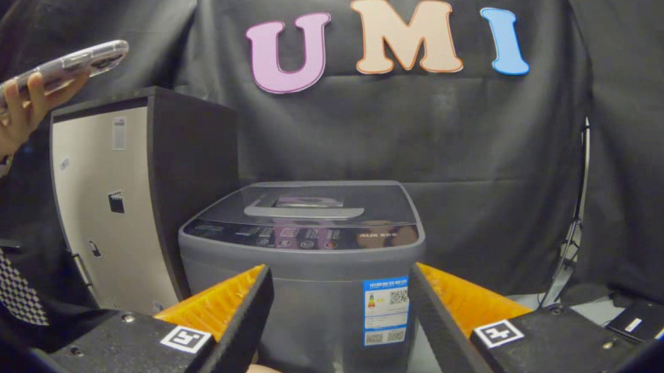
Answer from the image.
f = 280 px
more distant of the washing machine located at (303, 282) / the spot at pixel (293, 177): the spot at pixel (293, 177)
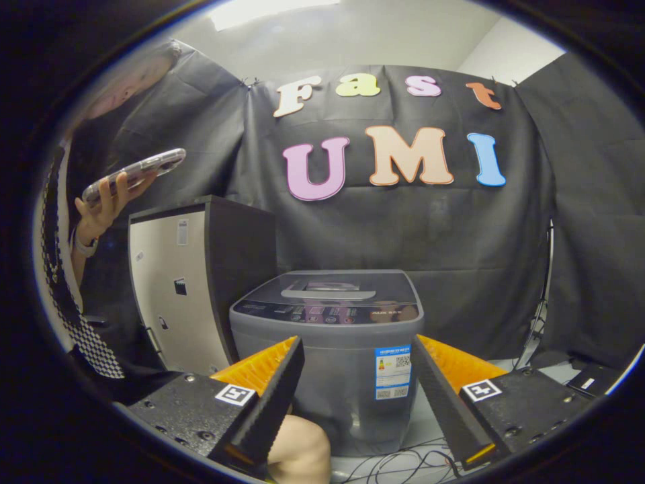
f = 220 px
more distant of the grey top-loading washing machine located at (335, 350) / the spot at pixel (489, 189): the spot at pixel (489, 189)
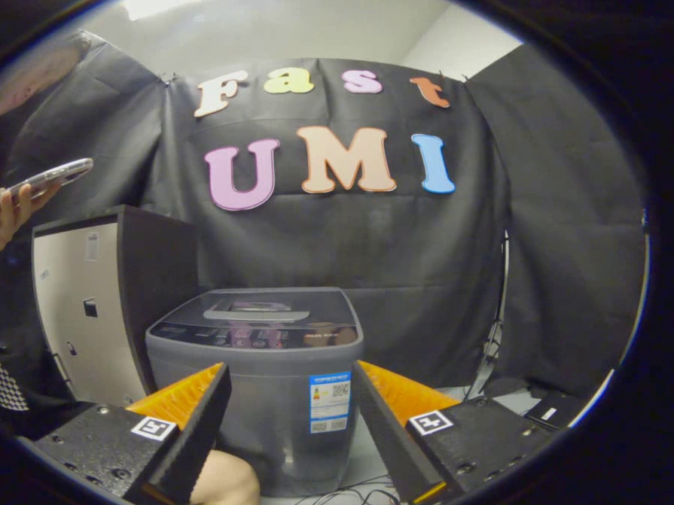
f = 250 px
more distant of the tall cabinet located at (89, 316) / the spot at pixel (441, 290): the spot at pixel (441, 290)
